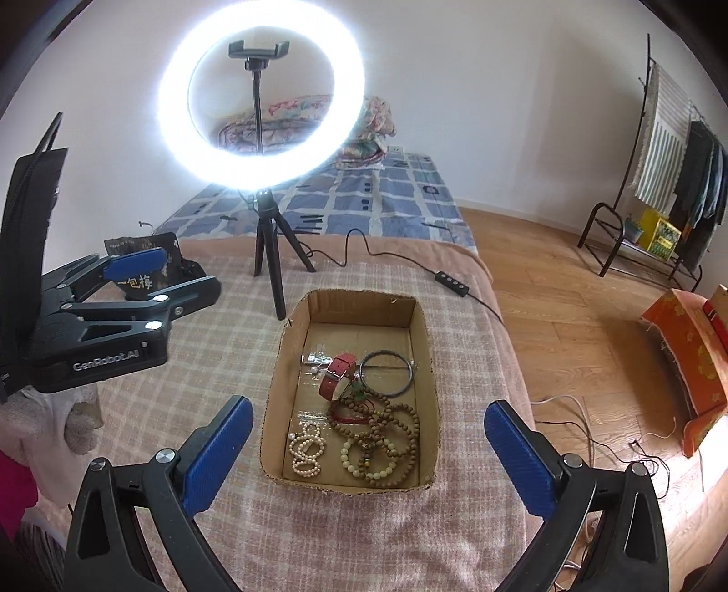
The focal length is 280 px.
How far apart, point to point, are the spot at pixel (395, 396) and the red watch near (336, 375) in cm? Digits only. Write "N/A" for anything that's not in the picture.
9.0
Where in the image do you see a shallow cardboard box, and how far from the camera (in cm)? Write "N/A" for anything that's not in the picture.
(423, 337), 34.9 centimeters
Guess how far the wooden floor near (569, 319) is from the lens. Measure in cm. Digits only. Write "N/A" for anything that's not in the picture.
94.0
What depth does the camera see the spot at pixel (286, 100) at in cm? Digits only.
87.7
Is there a black tripod in view? Return a boolean.
True
